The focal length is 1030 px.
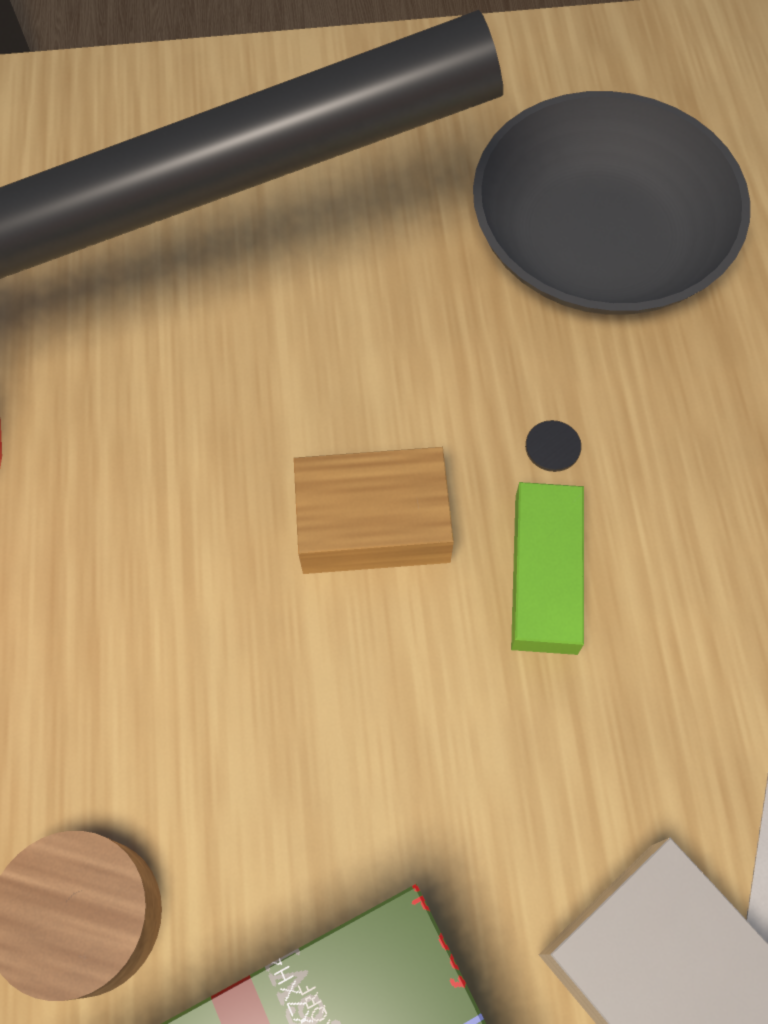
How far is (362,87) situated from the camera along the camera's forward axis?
261 mm

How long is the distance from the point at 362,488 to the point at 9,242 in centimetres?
12.4

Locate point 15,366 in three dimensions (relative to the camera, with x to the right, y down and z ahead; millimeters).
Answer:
(-131, -52, 366)

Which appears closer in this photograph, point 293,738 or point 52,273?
point 293,738

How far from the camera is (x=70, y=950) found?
0.886 ft

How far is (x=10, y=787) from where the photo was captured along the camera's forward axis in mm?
308

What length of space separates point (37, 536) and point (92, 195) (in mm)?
123

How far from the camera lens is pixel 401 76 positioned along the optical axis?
10.23 inches

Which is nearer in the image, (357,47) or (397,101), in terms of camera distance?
(397,101)

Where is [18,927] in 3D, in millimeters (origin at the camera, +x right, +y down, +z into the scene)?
(-97, 110, 272)

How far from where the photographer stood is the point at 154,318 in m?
0.374

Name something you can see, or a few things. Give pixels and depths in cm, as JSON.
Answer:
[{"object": "bowl", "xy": [611, 202], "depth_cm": 38.8}]

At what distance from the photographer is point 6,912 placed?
0.274 m

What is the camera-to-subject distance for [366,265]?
0.382 meters

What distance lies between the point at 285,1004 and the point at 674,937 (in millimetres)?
104

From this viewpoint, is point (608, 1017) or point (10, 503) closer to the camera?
point (608, 1017)

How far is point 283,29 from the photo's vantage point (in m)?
1.639

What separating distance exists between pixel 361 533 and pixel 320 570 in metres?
0.022
